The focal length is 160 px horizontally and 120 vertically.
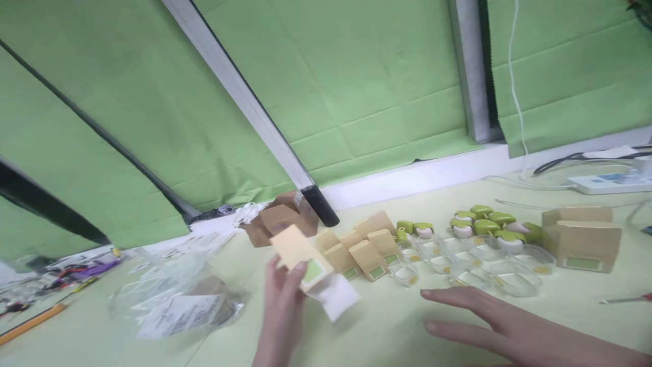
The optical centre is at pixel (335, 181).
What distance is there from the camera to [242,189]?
905 mm

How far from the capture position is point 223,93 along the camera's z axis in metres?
0.616

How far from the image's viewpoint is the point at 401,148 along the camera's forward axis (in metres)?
0.700

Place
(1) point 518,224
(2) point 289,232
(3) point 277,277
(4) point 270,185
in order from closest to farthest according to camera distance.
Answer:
(3) point 277,277 < (2) point 289,232 < (1) point 518,224 < (4) point 270,185

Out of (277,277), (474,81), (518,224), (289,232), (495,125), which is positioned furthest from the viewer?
(495,125)

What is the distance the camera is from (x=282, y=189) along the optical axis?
2.843ft

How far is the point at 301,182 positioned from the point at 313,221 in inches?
9.61

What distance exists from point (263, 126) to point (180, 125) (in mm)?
408

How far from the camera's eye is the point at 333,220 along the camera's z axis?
642mm

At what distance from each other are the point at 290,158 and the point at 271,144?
0.356ft

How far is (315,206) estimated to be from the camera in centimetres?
60.9

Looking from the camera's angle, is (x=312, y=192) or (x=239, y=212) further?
(x=239, y=212)

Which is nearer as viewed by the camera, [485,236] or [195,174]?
[485,236]

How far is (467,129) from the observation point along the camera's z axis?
634 mm

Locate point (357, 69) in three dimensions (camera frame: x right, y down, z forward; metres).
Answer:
(0.075, -0.507, 0.557)

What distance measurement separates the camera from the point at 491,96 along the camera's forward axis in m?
0.530

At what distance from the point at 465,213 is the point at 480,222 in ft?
0.146

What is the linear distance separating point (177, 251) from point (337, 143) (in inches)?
42.59

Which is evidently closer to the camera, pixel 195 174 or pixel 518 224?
pixel 518 224

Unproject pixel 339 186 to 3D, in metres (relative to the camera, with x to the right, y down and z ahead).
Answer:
(0.017, 0.029, 0.686)

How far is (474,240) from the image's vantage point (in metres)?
0.361

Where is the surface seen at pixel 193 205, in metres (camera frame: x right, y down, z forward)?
(-0.877, 0.195, 1.006)

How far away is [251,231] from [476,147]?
985mm
